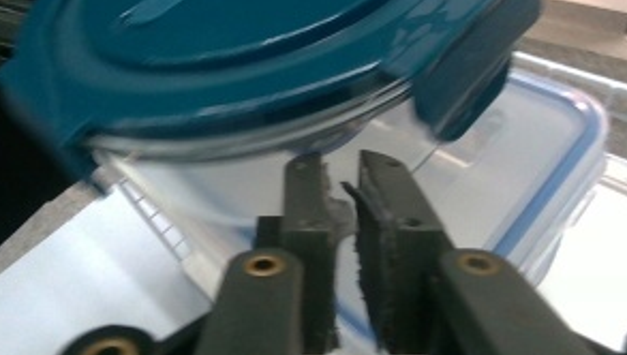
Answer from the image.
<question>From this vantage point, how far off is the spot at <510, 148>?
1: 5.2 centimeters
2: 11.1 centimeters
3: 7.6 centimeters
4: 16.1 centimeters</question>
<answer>4: 16.1 centimeters</answer>
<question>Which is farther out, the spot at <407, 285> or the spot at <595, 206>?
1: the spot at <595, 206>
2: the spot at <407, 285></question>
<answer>1: the spot at <595, 206></answer>
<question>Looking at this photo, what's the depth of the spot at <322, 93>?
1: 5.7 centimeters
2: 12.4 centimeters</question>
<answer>2: 12.4 centimeters</answer>
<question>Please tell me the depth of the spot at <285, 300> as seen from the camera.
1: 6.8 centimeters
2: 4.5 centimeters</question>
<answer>1: 6.8 centimeters</answer>
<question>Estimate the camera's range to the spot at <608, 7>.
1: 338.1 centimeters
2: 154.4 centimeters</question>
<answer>2: 154.4 centimeters</answer>
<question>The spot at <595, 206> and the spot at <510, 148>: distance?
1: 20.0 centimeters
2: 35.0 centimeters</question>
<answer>2: 35.0 centimeters</answer>
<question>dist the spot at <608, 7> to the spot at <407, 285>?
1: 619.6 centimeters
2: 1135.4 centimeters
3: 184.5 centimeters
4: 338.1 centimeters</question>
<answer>3: 184.5 centimeters</answer>
